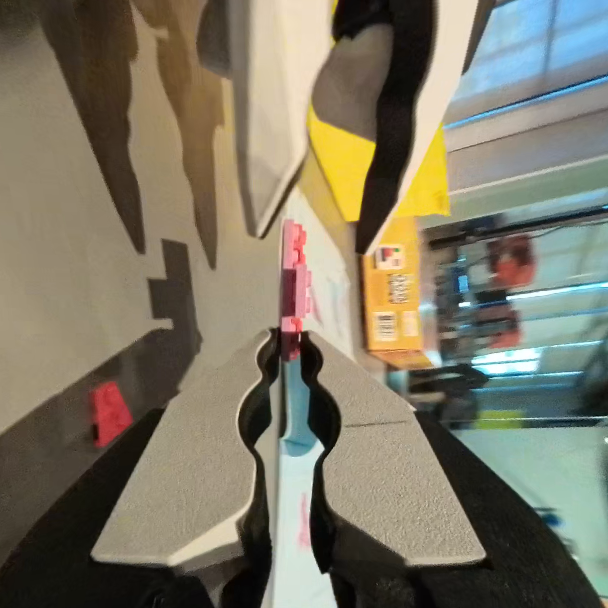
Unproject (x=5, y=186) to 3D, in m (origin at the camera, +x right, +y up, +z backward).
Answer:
(-0.083, 0.030, -0.116)

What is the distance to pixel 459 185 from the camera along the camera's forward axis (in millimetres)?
3393

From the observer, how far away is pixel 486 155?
3.432 meters

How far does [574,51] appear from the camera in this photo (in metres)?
3.008

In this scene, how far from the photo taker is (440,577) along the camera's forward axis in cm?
5.6

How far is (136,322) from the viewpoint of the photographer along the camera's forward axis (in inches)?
5.86

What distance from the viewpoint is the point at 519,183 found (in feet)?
11.201

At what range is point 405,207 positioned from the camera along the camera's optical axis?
0.416 meters

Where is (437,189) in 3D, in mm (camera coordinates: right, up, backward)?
(120, 94, -389)

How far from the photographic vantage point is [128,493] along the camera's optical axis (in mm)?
69

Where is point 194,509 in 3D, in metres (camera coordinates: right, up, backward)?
(-0.020, -0.038, -0.066)

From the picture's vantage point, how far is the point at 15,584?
0.053 metres
